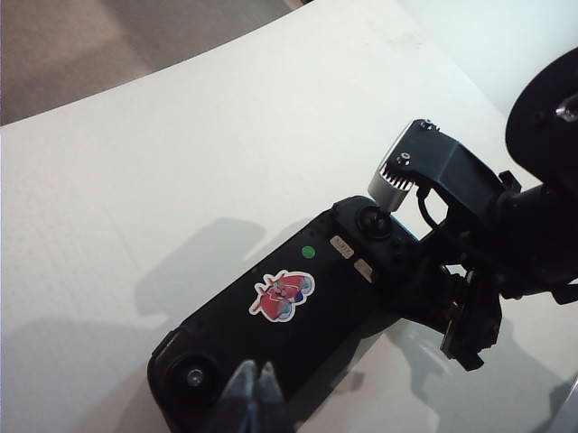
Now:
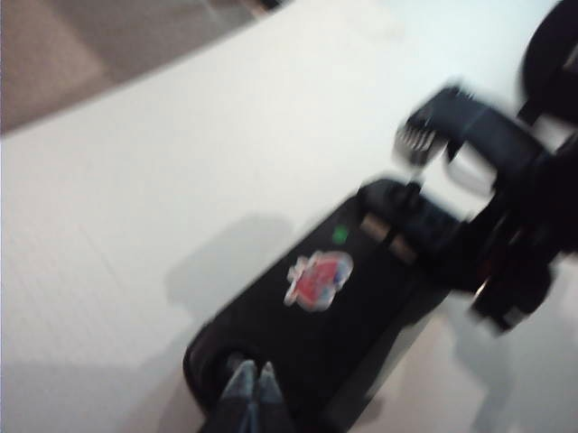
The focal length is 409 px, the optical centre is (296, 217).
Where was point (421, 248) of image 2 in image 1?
[382, 271]
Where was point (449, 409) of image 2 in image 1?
[390, 418]
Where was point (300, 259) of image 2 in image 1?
[268, 270]
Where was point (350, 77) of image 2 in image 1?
[348, 87]
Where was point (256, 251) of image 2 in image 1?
[232, 255]
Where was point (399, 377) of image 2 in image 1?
[348, 385]
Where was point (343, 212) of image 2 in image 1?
[316, 228]
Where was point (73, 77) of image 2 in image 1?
[91, 37]
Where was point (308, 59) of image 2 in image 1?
[308, 65]
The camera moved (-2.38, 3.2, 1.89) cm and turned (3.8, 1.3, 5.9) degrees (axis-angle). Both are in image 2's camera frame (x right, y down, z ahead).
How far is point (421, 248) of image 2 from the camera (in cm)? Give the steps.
In image 1: (382, 271)
Lens distortion: small
With the camera's turn undone = (382, 271) rotated by (-3.8, -1.3, -5.9) degrees = (380, 290)
Shift in y = 290 - 248 = 42 px
Pixels from centre = 290 - 217 = 73 px
Depth = (focal length × move down - pixels from centre × move ahead) / shift = (409 × 3.2 - 73 × 1.89) / 42 = (1308.8 - 137.97) / 42 = 1170.83 / 42 = 27.9 cm
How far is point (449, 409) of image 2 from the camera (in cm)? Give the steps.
In image 1: (390, 418)
Lens distortion: small
With the camera's turn undone = (390, 418) rotated by (-3.8, -1.3, -5.9) degrees = (406, 441)
Shift in x = 406 - 449 = -43 px
Pixels from centre = 406 - 296 = 110 px
Depth = (focal length × move right - pixels from centre × move ahead) / shift = (409 × (-2.38) - 110 × 1.89) / (-43) = (-973.42 - 207.9) / (-43) = -1181.32 / (-43) = 27.5 cm
